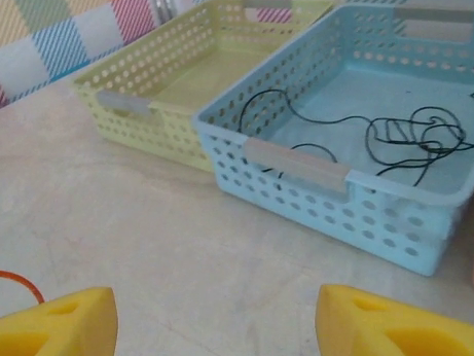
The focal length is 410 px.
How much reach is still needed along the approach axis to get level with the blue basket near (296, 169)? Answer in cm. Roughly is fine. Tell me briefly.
That'd be 17 cm.
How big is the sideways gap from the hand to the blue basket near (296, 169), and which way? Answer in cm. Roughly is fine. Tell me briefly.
Looks like 6 cm to the right.
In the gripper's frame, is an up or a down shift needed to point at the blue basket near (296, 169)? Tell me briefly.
Shift down.
